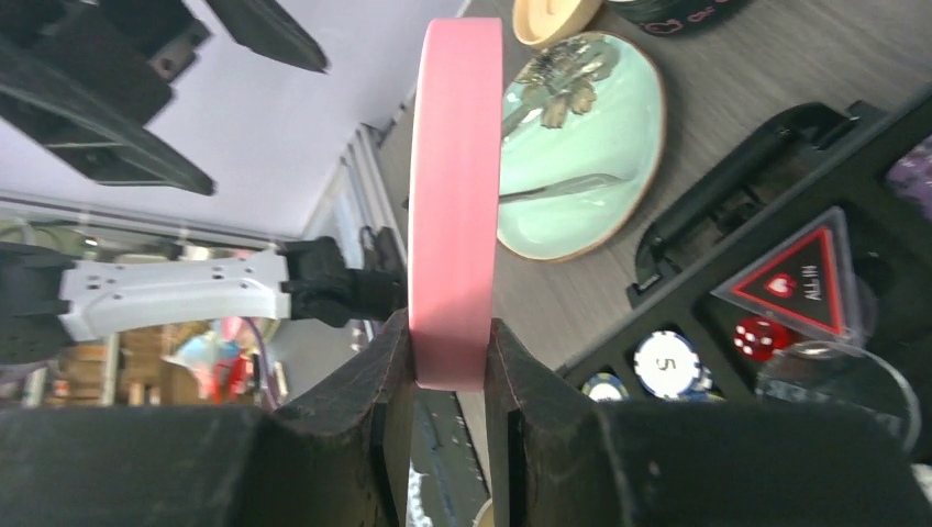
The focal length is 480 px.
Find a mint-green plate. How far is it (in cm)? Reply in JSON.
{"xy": [607, 142], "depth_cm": 38.3}
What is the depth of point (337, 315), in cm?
53.0
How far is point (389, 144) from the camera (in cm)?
68.9
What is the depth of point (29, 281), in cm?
41.2
